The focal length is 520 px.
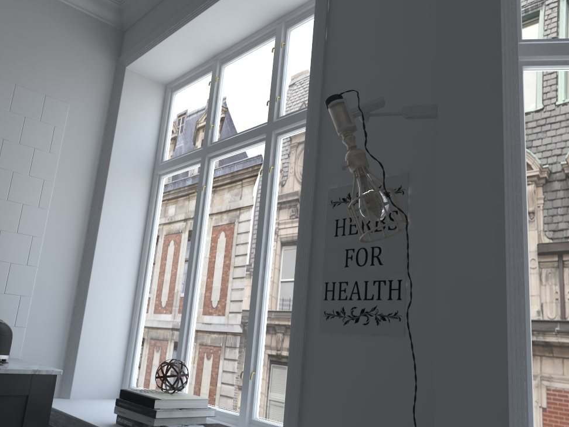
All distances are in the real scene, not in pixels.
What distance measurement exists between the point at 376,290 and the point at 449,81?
62cm

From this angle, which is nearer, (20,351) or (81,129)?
(20,351)

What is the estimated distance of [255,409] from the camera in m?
2.24

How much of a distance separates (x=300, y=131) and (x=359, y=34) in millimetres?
726

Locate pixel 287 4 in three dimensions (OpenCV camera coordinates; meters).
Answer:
(0.02, -1.04, 2.60)

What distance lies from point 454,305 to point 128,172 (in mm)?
2640

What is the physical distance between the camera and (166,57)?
3183 millimetres

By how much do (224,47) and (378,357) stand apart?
2183mm

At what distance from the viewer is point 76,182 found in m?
3.12

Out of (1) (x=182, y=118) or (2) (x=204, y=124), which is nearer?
(2) (x=204, y=124)

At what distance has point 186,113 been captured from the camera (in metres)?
3.33

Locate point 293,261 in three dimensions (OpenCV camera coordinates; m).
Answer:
(0.04, 0.21, 2.28)

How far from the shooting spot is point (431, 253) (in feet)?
4.53

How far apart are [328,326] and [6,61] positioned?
8.17ft

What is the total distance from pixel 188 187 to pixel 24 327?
118 centimetres

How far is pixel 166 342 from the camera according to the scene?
9.49 feet

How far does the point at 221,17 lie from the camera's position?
274 cm

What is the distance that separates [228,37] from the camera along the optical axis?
2.92 metres

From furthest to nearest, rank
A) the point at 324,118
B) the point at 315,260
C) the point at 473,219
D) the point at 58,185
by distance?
1. the point at 58,185
2. the point at 324,118
3. the point at 315,260
4. the point at 473,219

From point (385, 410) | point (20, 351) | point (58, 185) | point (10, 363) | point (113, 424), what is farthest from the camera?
point (58, 185)

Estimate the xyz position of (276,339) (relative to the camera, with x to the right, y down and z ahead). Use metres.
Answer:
(-0.03, 0.54, 2.25)

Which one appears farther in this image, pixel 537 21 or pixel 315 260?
pixel 537 21

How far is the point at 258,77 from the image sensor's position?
280 cm
